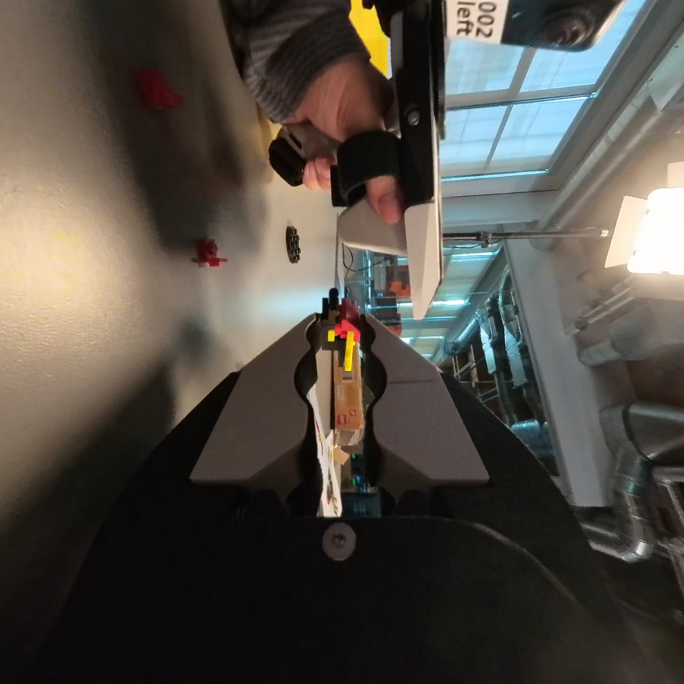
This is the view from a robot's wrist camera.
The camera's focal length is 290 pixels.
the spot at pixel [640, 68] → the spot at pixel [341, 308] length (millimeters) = 3854
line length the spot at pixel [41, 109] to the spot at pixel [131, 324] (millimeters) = 50
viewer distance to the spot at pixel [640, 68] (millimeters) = 2282
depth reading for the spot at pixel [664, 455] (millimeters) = 2103
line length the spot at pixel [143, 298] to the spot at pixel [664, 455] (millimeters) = 3263
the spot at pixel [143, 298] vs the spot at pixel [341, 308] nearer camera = spot at pixel [143, 298]
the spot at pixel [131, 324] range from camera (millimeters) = 84
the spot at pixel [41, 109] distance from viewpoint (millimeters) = 62
